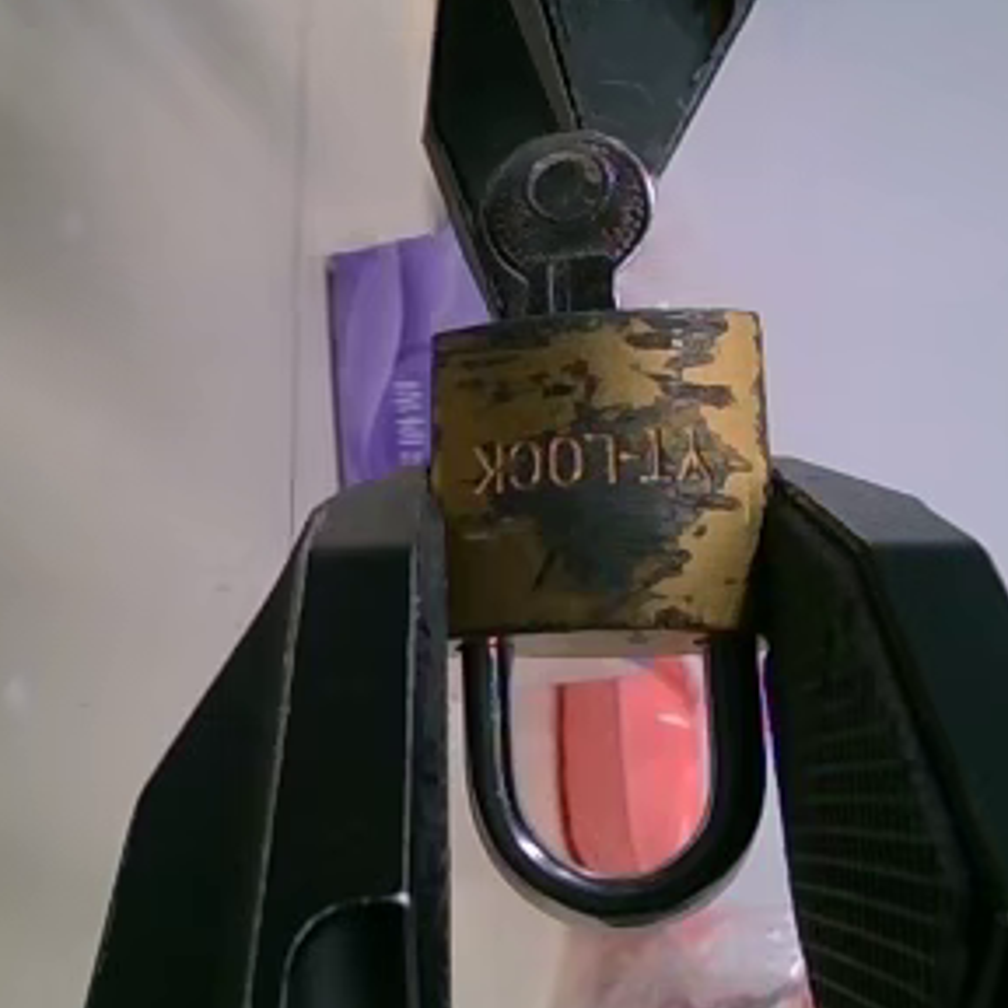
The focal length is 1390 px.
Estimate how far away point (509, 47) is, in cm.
11.1
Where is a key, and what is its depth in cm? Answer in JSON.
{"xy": [568, 215], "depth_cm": 10.5}
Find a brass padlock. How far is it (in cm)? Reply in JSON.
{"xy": [603, 477], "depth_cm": 9.4}
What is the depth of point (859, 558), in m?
0.078
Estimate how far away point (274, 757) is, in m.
0.068
